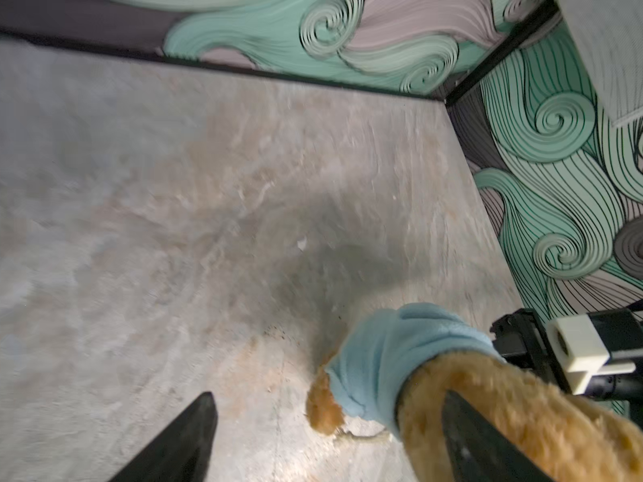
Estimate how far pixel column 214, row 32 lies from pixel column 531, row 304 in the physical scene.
950 mm.

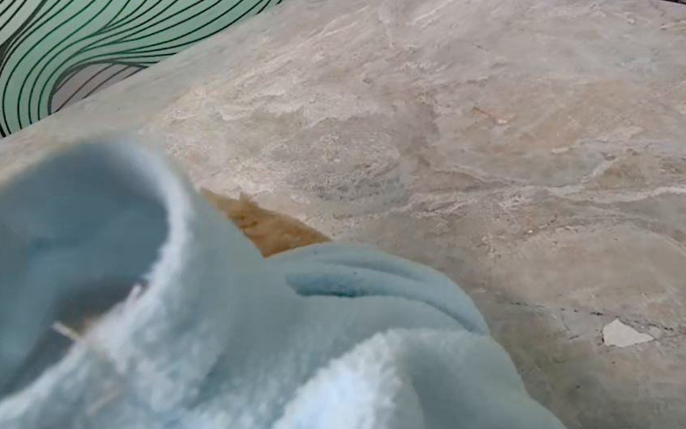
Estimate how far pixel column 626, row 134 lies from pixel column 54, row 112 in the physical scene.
588 mm.

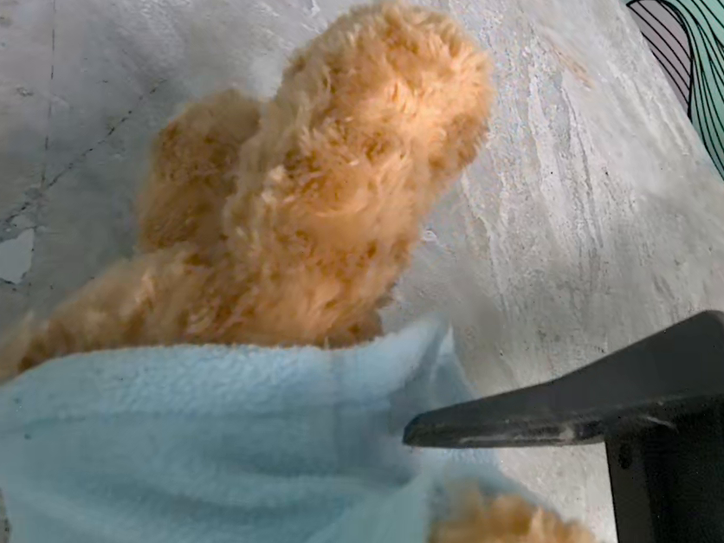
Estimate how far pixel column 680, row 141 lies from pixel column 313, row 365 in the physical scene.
522 mm.

